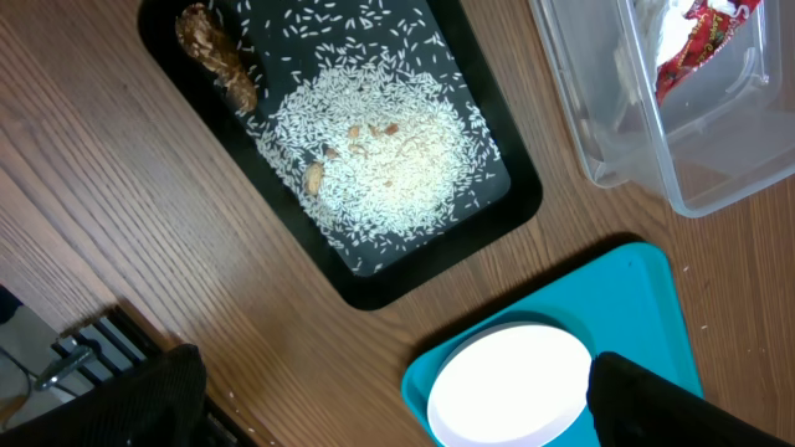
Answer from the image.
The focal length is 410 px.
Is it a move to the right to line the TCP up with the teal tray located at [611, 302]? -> yes
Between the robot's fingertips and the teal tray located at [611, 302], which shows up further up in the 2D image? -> the teal tray located at [611, 302]
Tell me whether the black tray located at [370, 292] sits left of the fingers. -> yes
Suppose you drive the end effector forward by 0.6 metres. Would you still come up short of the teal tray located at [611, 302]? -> no
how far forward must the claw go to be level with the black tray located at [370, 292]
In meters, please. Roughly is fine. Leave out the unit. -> 0.23
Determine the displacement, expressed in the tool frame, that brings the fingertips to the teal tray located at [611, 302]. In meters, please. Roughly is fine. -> right by 0.23, then down by 0.19, then forward by 0.28
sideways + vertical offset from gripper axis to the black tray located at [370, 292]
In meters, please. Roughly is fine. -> left by 0.03, then down by 0.14
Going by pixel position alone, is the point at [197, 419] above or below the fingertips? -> below
